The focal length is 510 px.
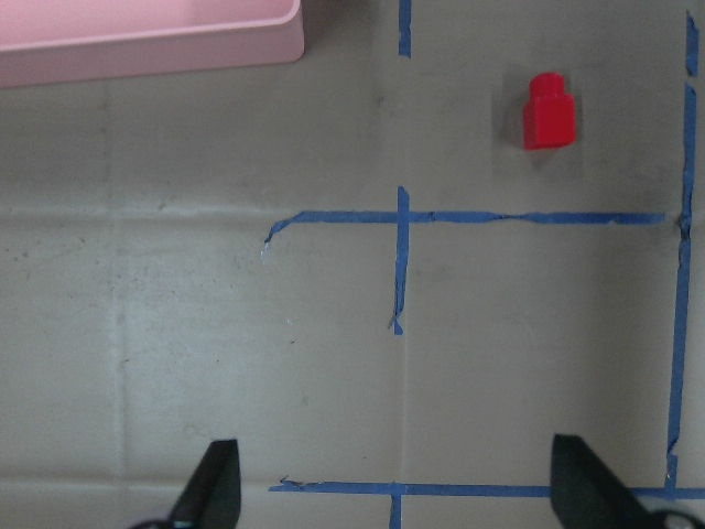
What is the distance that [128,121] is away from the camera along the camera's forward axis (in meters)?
0.440

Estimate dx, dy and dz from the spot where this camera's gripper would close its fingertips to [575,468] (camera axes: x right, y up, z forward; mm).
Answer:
(44, 6, -31)

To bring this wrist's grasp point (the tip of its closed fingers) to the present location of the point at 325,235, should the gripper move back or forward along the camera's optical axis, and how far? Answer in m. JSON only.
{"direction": "forward", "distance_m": 0.281}

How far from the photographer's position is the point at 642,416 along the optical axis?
0.445 meters

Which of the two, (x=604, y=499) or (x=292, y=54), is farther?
(x=292, y=54)

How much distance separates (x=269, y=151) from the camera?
1.437 feet

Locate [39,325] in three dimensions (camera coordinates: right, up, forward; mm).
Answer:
(-281, -54, 454)

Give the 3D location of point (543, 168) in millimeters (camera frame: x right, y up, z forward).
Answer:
(160, 82, 433)

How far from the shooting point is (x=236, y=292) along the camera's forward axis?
1.467 feet

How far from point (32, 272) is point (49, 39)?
0.202 metres

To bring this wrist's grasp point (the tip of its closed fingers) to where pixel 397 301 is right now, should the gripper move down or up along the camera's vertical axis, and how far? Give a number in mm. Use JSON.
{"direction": "up", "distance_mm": 26}

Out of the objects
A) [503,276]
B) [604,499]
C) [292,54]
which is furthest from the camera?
[503,276]

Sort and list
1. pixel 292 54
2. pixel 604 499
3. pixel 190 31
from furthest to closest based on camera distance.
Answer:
pixel 292 54, pixel 190 31, pixel 604 499

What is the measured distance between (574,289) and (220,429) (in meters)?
0.332

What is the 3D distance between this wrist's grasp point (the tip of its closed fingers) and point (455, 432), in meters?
0.314

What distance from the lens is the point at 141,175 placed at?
0.442m

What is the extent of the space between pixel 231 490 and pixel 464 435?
350mm

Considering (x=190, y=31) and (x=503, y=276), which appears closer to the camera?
(x=190, y=31)

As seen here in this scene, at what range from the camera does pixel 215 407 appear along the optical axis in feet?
1.492

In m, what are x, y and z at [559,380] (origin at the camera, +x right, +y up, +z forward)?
(0.177, -0.101, 0.445)

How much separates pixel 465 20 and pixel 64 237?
39.1 cm

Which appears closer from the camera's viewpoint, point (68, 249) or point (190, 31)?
point (190, 31)

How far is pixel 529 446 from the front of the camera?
0.450 metres

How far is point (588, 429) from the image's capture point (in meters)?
0.447

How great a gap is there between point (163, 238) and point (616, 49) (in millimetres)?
415

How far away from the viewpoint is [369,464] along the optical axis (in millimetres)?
455

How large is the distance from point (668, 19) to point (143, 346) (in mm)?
526
